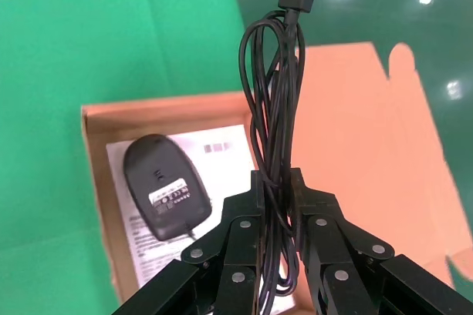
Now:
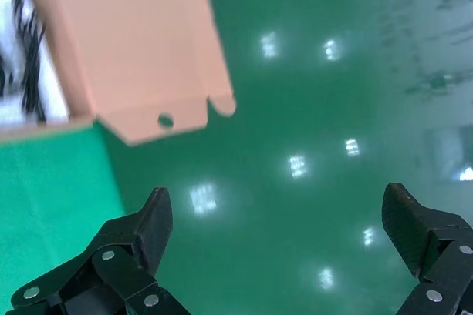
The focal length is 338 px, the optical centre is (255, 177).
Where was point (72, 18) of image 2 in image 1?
hidden
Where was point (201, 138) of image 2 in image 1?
hidden
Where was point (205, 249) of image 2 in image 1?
out of view
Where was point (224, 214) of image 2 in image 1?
out of view
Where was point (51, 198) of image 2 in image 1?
out of view
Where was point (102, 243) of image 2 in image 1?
on the gripper
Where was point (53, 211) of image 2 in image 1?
out of view
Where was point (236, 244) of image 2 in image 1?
out of view
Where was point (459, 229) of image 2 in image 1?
on the gripper
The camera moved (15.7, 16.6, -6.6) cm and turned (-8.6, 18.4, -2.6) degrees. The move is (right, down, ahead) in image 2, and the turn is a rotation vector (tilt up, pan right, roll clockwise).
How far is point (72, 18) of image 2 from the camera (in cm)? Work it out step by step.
Same point in image 1: hidden, so can't triangulate
Depth by eye ~ 41.1 cm
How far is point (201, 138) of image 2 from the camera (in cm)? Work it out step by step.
Same point in image 1: hidden, so can't triangulate
Depth by eye ~ 57.9 cm
